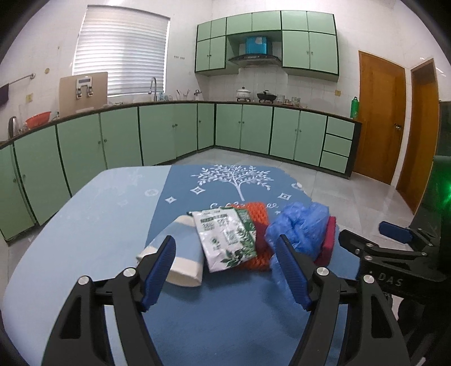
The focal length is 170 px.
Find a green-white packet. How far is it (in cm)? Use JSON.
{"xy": [227, 244], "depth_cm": 18.2}
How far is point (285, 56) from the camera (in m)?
1.669
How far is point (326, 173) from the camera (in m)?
1.952
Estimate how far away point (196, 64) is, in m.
2.358
